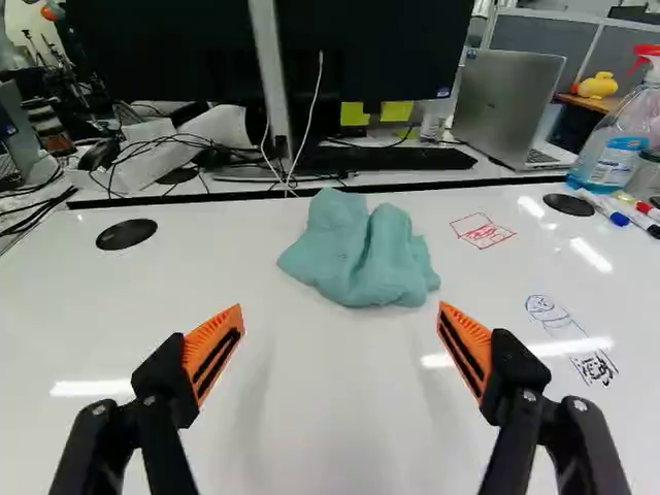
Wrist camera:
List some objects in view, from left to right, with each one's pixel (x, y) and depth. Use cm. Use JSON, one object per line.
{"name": "black computer mouse", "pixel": [104, 152], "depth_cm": 45.9}
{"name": "black monitor", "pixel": [144, 50], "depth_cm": 39.3}
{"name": "black keyboard", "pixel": [320, 159], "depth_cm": 57.6}
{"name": "yellow sticky note", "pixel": [353, 113], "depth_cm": 61.3}
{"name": "teal cloth", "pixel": [354, 257], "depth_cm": 32.6}
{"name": "black monitor", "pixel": [374, 51], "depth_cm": 48.3}
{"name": "yellow sticky note", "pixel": [392, 110], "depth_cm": 63.2}
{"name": "silver laptop", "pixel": [503, 97], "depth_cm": 58.3}
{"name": "black keyboard", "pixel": [534, 156], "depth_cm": 63.2}
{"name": "whiteboard marker", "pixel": [601, 204], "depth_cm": 46.8}
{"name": "yellow rubber duck", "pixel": [603, 84], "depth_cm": 184.7}

